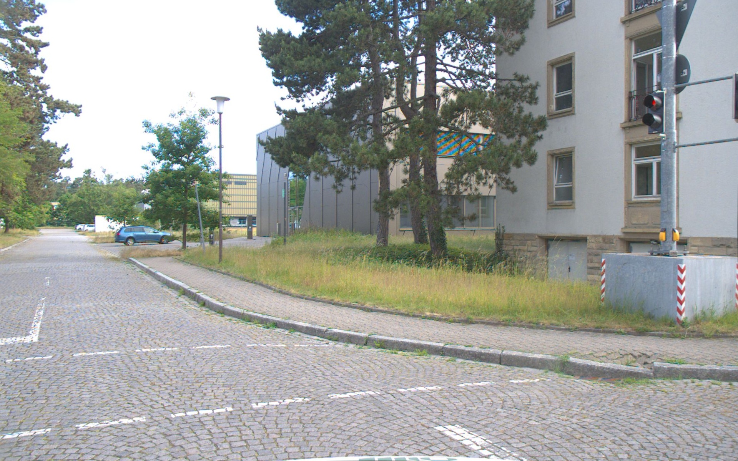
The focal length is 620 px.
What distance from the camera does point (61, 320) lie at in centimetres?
1028

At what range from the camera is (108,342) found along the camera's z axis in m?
8.42

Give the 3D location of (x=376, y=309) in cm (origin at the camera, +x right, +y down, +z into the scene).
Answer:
(3, 140, 1106)

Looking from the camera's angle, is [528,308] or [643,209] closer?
[528,308]

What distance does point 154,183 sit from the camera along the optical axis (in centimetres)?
2949

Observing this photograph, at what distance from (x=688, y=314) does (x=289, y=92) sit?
19442 mm

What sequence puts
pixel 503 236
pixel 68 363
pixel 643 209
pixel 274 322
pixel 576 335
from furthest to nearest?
pixel 503 236
pixel 643 209
pixel 274 322
pixel 576 335
pixel 68 363

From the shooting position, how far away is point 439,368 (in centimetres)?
733

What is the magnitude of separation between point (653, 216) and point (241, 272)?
13.5 metres

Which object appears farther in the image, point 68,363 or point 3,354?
point 3,354

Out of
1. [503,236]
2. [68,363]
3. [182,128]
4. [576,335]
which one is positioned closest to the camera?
[68,363]

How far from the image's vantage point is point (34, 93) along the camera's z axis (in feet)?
140

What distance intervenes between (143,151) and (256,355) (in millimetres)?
26551

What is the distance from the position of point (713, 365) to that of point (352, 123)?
2107 centimetres

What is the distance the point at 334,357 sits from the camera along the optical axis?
305 inches

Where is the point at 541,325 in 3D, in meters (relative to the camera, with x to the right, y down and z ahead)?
(2.50, 1.41, 9.34)

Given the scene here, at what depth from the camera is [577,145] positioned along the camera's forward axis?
77.9 ft

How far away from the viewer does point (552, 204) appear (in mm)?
24900

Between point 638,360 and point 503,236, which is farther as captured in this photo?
point 503,236

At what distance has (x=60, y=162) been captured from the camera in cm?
6210

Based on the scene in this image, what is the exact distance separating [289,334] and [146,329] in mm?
2169

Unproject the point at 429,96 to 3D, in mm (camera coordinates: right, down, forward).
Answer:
(2224, -5103, 25541)

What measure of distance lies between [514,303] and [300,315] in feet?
11.8
